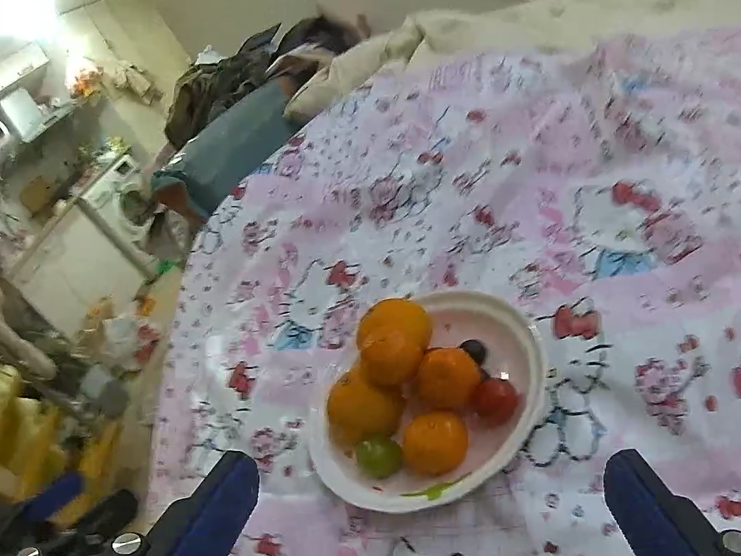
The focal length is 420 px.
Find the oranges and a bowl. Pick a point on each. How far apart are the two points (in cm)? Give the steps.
Oranges: pixel (435, 440), depth ≈ 27.2 cm
Bowl: pixel (534, 387), depth ≈ 27.7 cm
Offset across the image ≈ 7.5 cm
Depth offset = 27.7 − 27.2 = 0.5 cm
Straight-line distance = √(offset across the image² + depth offset²) = √(7.5² + 0.5²) = 7.5 cm
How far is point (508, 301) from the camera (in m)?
0.354
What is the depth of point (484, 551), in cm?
23.4
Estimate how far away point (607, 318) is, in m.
0.291
